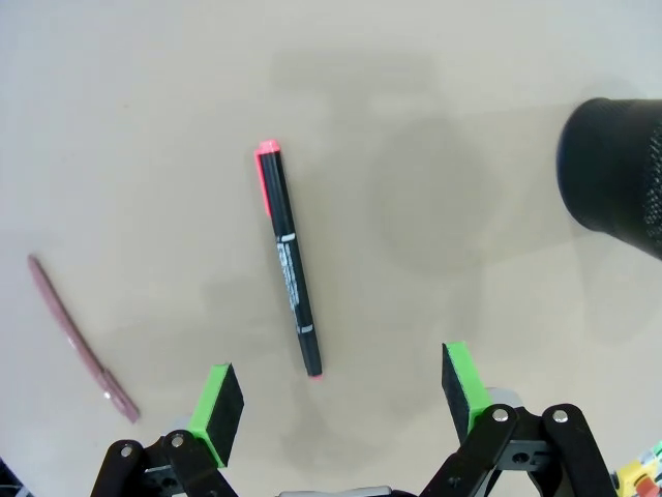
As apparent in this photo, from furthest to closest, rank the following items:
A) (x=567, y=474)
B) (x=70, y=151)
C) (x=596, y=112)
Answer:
1. (x=70, y=151)
2. (x=596, y=112)
3. (x=567, y=474)

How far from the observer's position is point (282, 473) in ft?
0.84

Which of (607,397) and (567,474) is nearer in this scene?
(567,474)

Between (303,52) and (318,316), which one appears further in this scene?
(318,316)

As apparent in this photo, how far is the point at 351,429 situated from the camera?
23.9 cm

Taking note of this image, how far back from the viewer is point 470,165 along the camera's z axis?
0.18m

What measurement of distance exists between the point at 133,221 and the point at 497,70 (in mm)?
217

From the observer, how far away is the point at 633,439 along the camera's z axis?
0.837ft

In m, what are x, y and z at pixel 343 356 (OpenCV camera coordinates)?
(0.007, 0.060, 0.220)

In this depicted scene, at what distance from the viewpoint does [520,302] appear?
0.680 feet

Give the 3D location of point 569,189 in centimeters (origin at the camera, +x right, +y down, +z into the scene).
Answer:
(13.2, -3.7, 17.9)

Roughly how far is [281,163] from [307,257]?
5.2cm

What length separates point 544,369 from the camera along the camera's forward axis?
8.78 inches

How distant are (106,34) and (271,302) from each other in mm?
188

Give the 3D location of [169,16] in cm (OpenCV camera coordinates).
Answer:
(-8.8, -13.0, 16.0)

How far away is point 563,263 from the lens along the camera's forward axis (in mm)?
199

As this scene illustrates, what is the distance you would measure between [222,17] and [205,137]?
0.215ft

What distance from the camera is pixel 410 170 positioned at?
18.6 cm

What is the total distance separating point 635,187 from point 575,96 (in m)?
0.08

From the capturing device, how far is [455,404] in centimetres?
11.7

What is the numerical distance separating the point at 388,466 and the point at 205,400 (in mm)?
197

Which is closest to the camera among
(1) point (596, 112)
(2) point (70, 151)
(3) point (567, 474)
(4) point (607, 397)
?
(3) point (567, 474)
